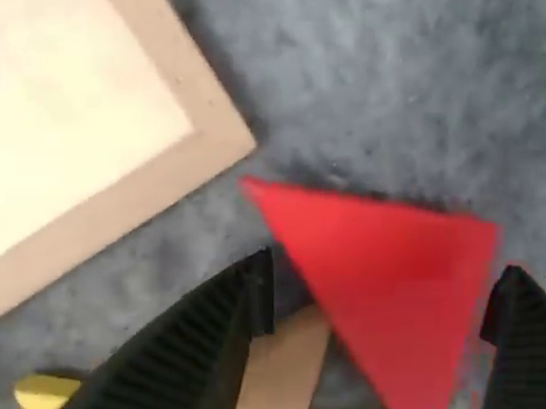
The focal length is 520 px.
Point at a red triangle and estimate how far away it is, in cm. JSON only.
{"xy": [394, 272], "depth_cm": 12.4}
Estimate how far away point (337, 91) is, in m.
0.125
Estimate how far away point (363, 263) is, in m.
0.122
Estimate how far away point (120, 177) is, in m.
0.114
